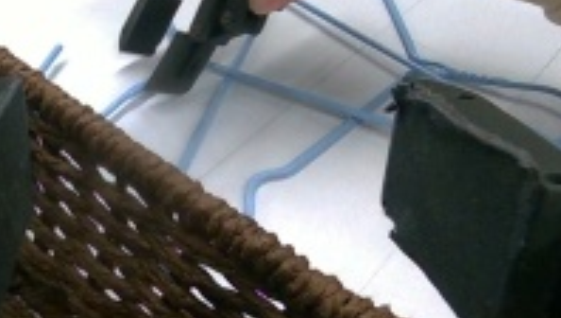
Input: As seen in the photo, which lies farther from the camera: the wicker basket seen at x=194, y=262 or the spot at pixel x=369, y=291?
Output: The spot at pixel x=369, y=291.
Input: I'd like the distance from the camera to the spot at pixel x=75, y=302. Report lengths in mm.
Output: 201 millimetres.
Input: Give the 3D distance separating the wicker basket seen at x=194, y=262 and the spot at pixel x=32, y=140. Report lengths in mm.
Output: 66 millimetres.
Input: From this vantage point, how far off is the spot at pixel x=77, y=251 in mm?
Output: 186 millimetres.
